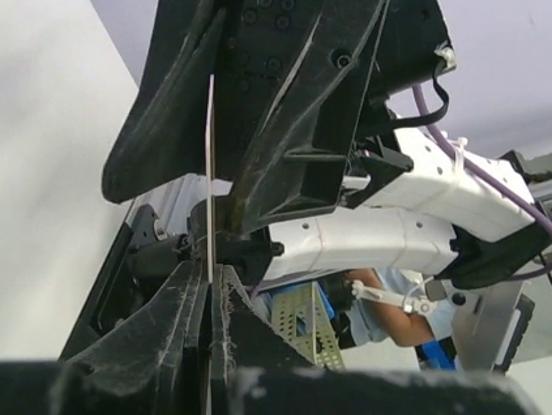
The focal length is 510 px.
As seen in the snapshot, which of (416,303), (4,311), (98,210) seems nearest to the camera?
(4,311)

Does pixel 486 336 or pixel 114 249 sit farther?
pixel 486 336

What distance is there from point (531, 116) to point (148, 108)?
0.79m

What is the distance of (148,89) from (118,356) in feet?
0.41

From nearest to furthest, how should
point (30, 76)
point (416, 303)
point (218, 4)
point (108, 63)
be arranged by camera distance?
point (218, 4)
point (30, 76)
point (108, 63)
point (416, 303)

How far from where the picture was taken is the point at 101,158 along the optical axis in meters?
0.52

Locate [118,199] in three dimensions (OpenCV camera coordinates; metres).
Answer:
(-0.052, -0.003, 0.166)

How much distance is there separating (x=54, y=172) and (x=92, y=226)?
0.205 ft

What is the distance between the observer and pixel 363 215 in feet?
1.65

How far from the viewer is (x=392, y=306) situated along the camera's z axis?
62.47 inches

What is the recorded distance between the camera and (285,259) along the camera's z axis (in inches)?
18.38

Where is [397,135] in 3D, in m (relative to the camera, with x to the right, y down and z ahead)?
(0.089, -0.053, 0.388)

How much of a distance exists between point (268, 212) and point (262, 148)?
28 mm

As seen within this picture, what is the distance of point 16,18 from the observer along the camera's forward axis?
0.45 meters

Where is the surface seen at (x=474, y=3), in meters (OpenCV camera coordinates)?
(0.259, -0.268, 0.695)

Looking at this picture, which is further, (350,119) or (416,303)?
(416,303)

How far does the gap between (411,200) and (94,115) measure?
341 millimetres

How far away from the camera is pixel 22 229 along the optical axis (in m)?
0.38

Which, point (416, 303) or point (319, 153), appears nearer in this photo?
point (319, 153)

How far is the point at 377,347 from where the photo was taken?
72.36 inches

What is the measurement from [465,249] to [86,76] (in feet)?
1.43

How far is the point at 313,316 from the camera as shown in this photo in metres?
0.86

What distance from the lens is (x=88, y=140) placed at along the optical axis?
50.8 cm
